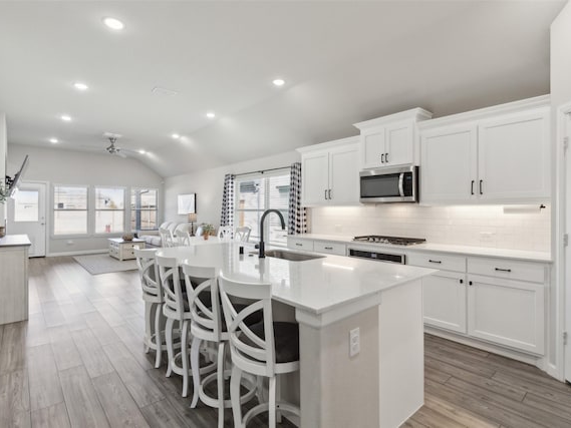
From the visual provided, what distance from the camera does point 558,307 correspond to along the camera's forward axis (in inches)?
100.0

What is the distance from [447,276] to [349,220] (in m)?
1.95

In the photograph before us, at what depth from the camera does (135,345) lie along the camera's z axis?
3101 mm

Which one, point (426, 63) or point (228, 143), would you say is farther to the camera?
point (228, 143)

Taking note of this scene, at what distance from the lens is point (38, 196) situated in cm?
853

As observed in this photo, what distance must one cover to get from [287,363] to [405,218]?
3236mm

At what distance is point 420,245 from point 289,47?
2.64 metres

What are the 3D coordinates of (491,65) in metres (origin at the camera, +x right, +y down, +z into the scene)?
(2.00, -1.45, 3.12)

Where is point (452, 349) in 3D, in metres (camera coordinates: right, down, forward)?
(1.61, 1.31, 3.10)

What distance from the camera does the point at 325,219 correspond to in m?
5.41

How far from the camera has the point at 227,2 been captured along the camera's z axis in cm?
257

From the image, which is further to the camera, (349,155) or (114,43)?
(349,155)

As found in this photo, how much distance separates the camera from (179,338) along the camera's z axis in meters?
3.08

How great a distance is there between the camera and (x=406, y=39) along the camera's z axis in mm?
3083

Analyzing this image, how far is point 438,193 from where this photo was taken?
3.61 meters

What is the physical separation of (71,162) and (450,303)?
32.7 feet

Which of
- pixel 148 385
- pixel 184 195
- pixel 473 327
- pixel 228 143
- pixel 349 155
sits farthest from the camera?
pixel 184 195

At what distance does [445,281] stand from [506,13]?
2.43m

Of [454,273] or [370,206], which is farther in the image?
[370,206]

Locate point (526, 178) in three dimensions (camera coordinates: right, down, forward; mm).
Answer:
(2227, -326, 2973)

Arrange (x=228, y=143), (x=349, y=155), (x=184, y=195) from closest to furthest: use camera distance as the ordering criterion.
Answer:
1. (x=349, y=155)
2. (x=228, y=143)
3. (x=184, y=195)

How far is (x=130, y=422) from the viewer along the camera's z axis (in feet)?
6.47

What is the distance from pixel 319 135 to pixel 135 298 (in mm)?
3849
